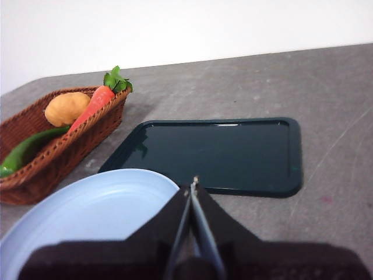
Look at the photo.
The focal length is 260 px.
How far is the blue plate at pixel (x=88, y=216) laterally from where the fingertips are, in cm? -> 12.2 cm left to line up with the blue plate at pixel (x=88, y=216).
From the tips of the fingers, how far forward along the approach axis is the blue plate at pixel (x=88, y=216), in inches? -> 6.0 in in the pointing direction.
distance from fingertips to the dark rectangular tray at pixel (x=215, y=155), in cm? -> It measures 23.6 cm.
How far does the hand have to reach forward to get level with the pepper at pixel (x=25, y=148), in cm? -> Looks like 27.1 cm.
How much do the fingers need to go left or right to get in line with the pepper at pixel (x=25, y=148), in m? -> My estimate is 0.255 m left.
